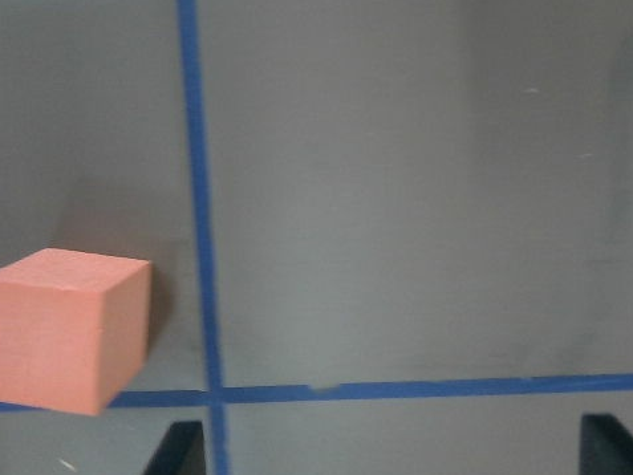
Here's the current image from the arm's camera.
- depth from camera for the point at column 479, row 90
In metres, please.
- 0.309 m, roughly.
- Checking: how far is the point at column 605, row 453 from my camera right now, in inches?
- Looks like 5.1 in.
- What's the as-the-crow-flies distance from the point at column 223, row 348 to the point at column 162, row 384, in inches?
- ~1.7 in
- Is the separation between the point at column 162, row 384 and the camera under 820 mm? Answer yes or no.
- yes
